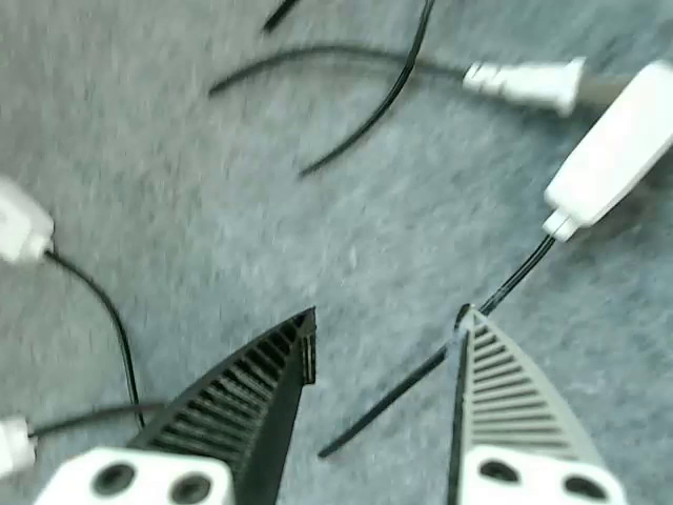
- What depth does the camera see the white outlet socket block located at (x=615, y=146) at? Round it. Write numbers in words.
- Fifteen centimetres.
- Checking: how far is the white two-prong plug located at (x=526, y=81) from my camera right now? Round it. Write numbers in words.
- Seventeen centimetres.
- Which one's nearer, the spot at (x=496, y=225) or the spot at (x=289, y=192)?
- The spot at (x=496, y=225).
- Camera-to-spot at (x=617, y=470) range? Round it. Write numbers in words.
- Sixteen centimetres.
